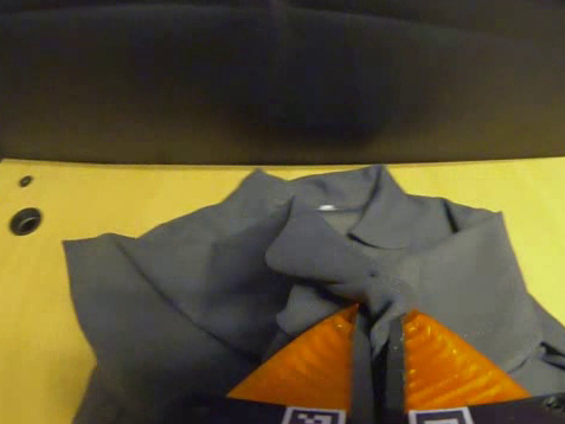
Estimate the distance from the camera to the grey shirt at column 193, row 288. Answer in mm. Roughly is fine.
347 mm
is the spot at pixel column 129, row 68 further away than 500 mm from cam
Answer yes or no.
no
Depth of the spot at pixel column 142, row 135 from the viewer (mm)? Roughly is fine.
431 mm
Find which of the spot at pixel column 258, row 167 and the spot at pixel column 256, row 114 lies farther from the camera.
the spot at pixel column 258, row 167
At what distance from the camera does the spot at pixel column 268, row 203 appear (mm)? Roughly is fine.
433 mm
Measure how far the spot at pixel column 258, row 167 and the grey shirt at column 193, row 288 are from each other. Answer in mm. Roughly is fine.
209 mm
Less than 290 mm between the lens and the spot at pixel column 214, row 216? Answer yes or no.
no
